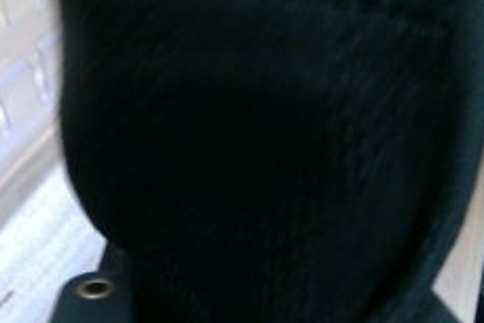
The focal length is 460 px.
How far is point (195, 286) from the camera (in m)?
0.07
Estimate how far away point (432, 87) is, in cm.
5.4
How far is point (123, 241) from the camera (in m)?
0.07
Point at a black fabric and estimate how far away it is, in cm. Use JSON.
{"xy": [277, 148], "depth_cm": 5.7}
